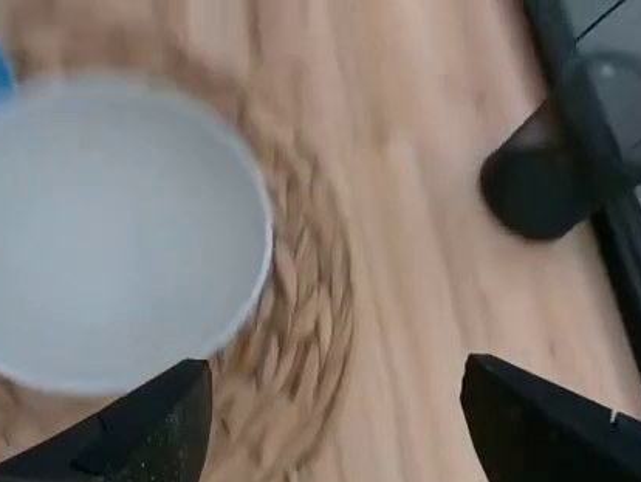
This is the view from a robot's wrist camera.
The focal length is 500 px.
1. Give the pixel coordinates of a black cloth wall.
The camera can't see the black cloth wall from here.
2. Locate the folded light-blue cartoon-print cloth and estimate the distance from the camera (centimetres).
I don't see the folded light-blue cartoon-print cloth anywhere in the frame.
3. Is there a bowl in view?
Yes.
